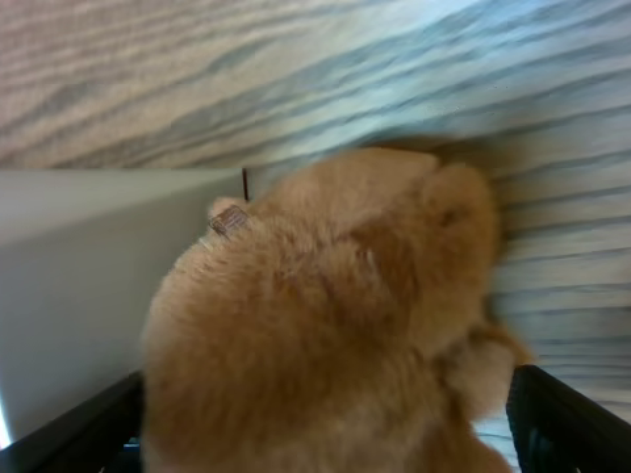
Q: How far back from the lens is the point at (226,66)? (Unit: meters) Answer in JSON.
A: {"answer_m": 0.141}
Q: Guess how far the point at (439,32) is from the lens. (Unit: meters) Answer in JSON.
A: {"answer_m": 0.118}
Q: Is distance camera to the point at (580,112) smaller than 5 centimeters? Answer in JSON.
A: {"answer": false}
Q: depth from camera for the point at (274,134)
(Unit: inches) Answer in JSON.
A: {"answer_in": 5.6}
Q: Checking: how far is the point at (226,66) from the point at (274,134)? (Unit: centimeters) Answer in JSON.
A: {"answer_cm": 2.7}
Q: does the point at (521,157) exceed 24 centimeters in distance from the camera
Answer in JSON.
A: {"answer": false}
